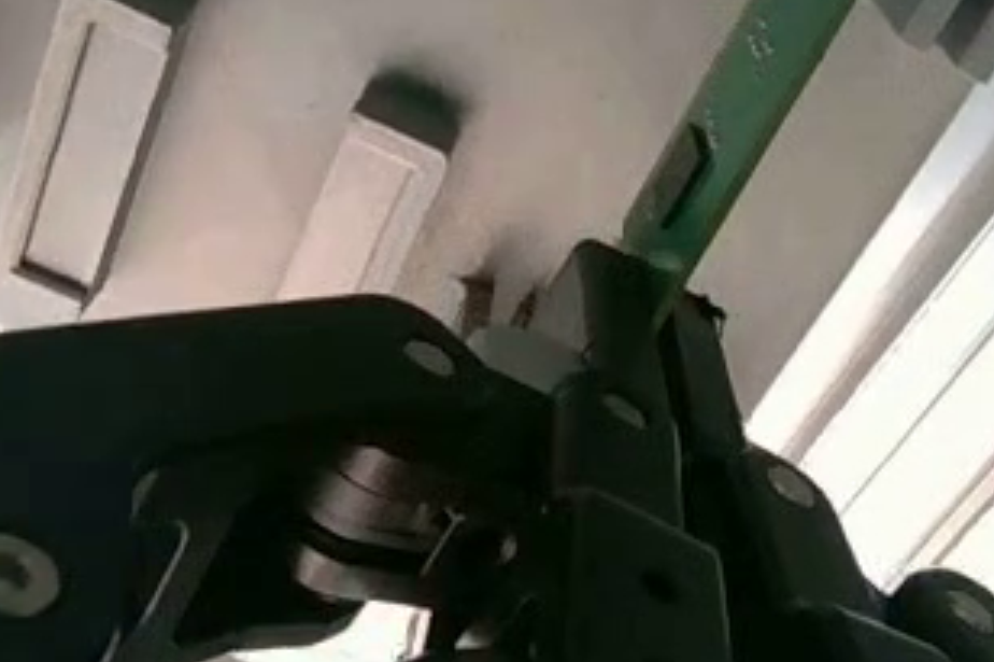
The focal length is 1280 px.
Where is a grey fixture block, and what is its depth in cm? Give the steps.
Position in the image: (104, 79)
Edge pixels: (30, 112), (148, 147)
Size in the image = sqrt((148 - 30)^2 + (147 - 112)^2) = 123 px
Physical size ≈ 1.9 cm
Depth = focal length * physical size / size in the image = 1280 * 1.9 / 123 = 19.8 cm
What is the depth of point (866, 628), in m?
0.103
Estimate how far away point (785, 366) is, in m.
0.245
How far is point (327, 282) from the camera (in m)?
0.221
